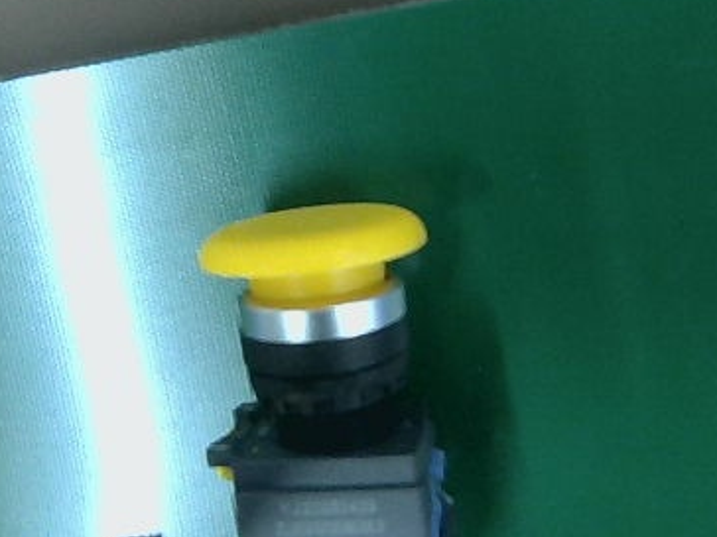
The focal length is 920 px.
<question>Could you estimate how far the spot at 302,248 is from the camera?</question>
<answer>0.154 m.</answer>
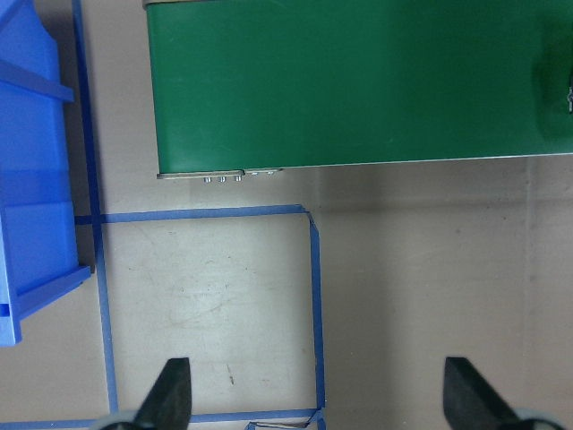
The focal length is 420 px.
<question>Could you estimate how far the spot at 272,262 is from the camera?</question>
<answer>0.466 m.</answer>
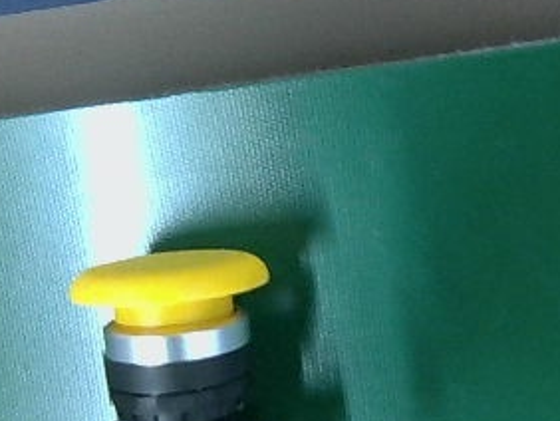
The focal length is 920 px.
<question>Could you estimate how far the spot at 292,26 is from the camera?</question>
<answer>0.273 m.</answer>
